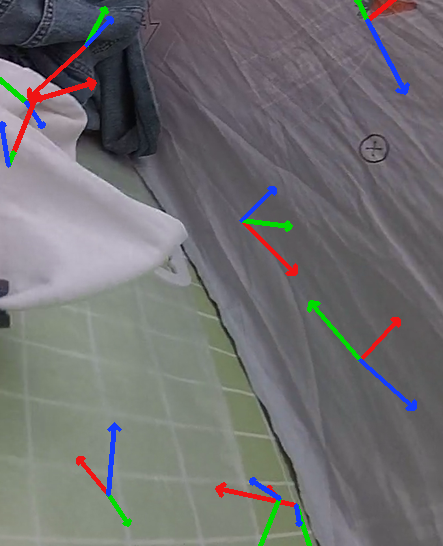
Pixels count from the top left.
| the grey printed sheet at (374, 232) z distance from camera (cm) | 38.2 |
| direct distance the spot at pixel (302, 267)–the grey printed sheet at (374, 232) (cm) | 7.0 |
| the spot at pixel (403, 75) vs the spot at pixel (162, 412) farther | spot at pixel (403, 75) |
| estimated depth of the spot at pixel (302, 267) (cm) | 41.6 |
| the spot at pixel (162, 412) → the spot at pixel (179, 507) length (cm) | 6.3 |
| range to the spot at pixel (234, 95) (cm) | 52.2 |
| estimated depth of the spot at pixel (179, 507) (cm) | 23.1 |
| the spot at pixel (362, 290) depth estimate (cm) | 37.6 |
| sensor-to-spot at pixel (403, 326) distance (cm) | 34.6 |
